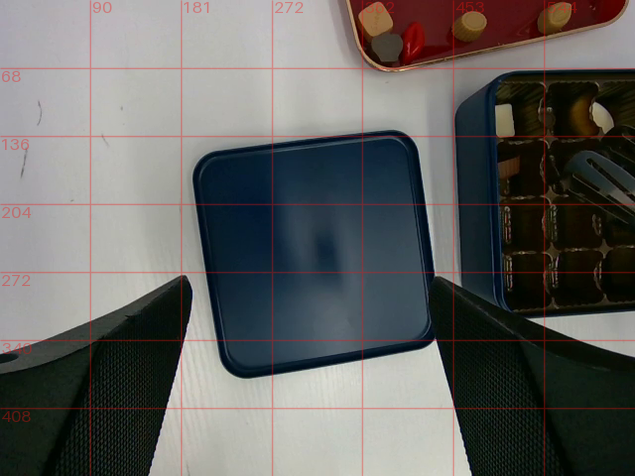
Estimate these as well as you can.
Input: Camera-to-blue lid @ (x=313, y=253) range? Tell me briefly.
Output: Depth: 32.5 cm.
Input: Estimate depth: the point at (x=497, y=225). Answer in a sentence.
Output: It's about 28.1 cm away.
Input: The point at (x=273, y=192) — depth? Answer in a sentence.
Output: That's 32.0 cm.
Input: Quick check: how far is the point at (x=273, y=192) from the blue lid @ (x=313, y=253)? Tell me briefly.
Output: 6.0 cm
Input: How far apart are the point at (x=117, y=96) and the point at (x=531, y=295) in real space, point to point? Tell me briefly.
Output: Approximately 36.4 cm.
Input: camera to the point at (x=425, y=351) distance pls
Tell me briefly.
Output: Around 33.7 cm.
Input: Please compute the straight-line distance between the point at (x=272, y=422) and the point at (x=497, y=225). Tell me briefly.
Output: About 24.0 cm, straight-line.
